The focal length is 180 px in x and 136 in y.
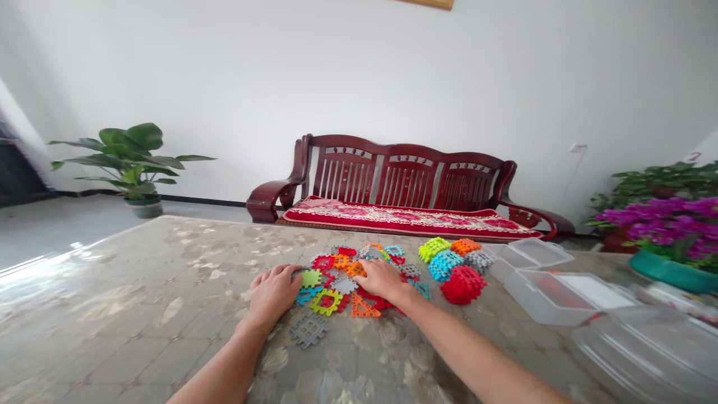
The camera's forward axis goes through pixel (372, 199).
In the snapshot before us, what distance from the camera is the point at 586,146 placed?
57.78 inches

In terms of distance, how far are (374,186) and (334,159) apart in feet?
1.356

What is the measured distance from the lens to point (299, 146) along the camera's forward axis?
1.259 m

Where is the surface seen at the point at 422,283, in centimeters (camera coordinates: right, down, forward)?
(12.5, 27.9, 44.4)

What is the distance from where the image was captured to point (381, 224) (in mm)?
993

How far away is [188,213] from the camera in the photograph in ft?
4.978

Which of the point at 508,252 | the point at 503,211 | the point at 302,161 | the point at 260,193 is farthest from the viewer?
the point at 503,211

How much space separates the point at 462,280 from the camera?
1.252 feet

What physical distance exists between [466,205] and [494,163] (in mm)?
524

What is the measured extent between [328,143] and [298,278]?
46.43 inches

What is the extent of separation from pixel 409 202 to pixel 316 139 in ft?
3.094

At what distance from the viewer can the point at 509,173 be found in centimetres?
143.8

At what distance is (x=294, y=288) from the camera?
356mm

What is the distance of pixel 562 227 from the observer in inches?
41.10

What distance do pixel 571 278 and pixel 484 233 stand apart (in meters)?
0.661

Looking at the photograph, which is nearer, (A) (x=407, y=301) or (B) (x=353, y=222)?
(A) (x=407, y=301)

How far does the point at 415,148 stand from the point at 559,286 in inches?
49.13

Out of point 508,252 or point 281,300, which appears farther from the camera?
point 508,252

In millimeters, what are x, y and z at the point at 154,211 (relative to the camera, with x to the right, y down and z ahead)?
(-1799, 125, 1452)

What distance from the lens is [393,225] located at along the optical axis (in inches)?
39.50

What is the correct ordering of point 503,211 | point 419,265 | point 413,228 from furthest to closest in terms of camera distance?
1. point 503,211
2. point 413,228
3. point 419,265

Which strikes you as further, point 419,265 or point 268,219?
point 268,219

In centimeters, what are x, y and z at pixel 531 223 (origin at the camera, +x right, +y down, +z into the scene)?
(107.1, 21.6, 119.1)
